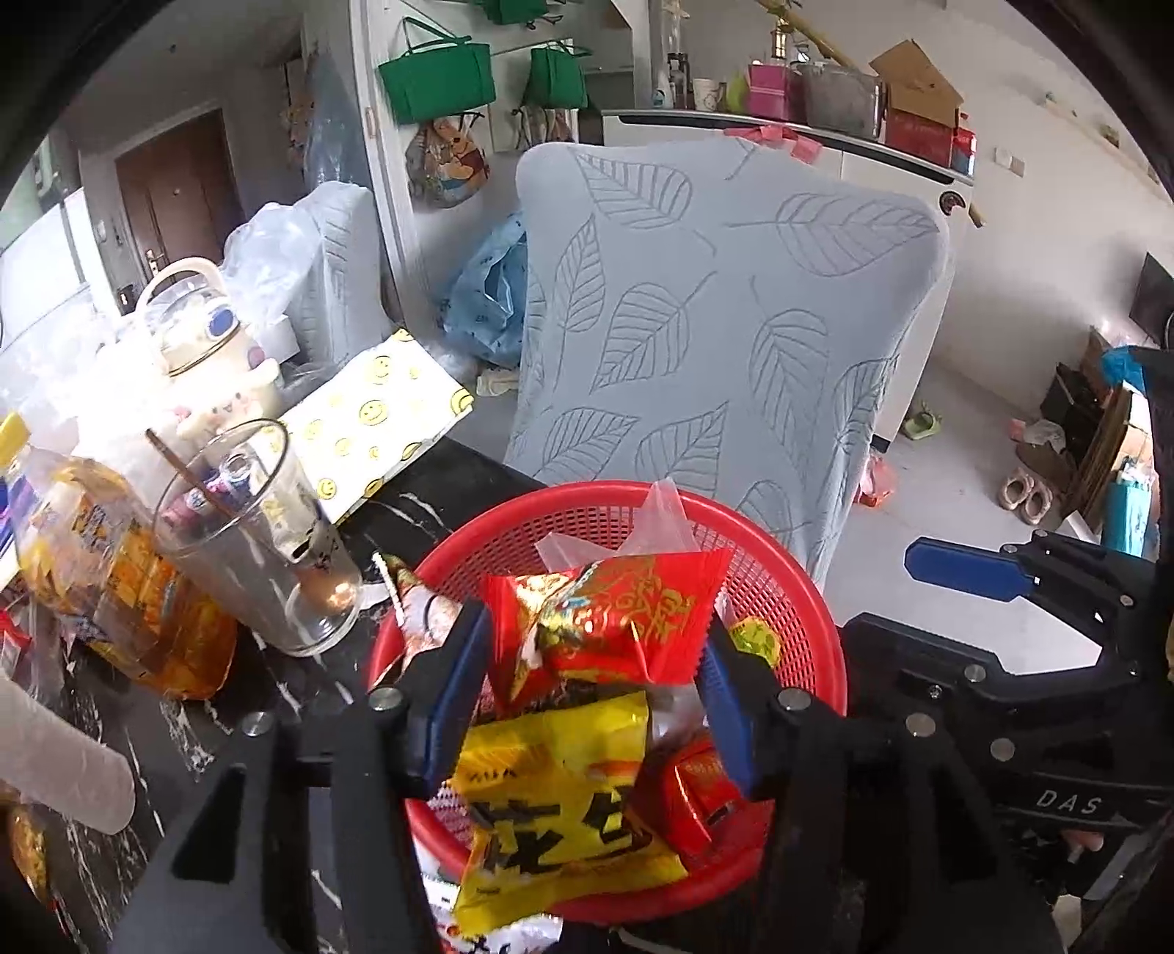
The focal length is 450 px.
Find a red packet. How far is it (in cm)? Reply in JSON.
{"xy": [621, 617], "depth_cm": 10.3}
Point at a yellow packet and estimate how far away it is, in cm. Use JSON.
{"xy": [544, 783], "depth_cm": 10.6}
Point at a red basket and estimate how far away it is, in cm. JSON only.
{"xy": [768, 588], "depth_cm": 17.8}
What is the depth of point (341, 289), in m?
0.372
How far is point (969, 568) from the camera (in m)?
0.128
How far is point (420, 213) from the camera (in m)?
1.479
